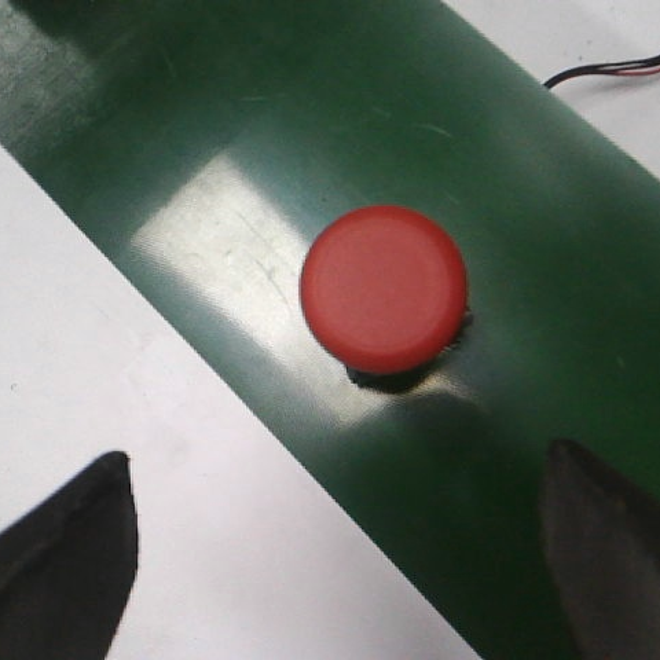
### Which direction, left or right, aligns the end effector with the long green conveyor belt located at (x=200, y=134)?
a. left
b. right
a

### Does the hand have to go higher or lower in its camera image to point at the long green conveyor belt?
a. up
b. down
a

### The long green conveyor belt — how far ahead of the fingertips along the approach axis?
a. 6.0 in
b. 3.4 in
a

